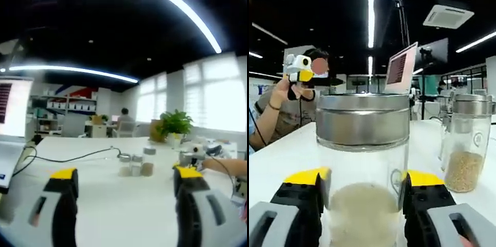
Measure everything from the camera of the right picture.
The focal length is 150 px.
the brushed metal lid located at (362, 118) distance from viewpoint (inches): 2.8
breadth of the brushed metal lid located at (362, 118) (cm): 2.5
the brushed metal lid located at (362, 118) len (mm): 50
